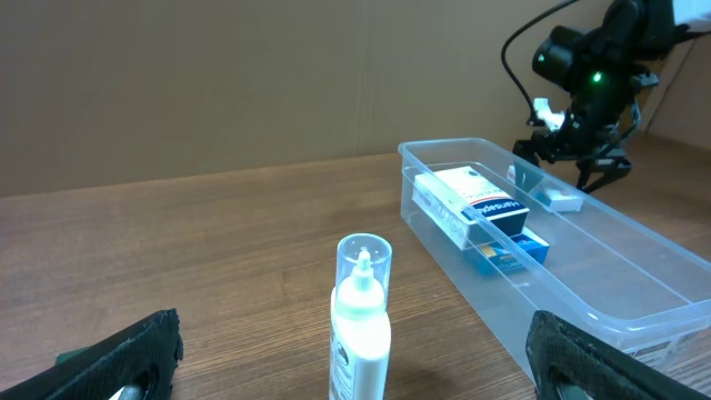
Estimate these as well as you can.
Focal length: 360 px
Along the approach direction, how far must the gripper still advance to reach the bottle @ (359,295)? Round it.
0.07 m
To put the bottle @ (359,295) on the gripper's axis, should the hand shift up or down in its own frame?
down
